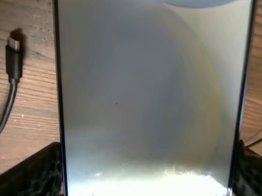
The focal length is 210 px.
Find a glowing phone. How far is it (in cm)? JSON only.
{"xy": [151, 80], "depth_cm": 7.8}
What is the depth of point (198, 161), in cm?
8.7
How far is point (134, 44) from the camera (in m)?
0.074
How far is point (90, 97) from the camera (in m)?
0.078
